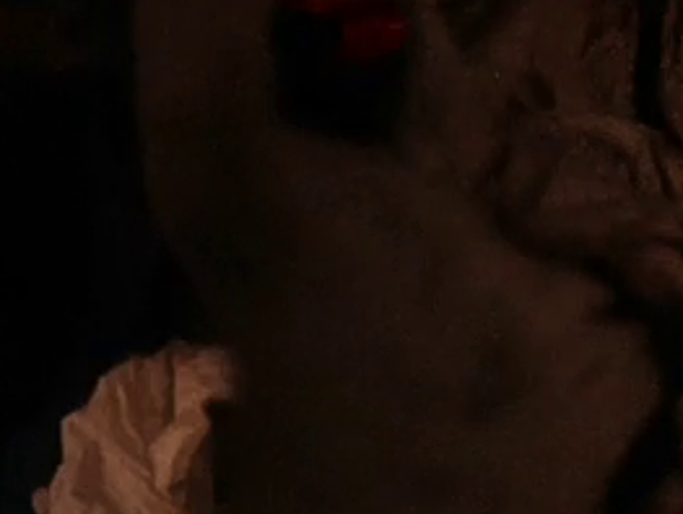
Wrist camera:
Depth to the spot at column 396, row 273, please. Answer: 50 mm
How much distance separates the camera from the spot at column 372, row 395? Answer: 50 mm
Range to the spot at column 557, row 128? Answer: 54 mm
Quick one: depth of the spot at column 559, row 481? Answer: 51 mm
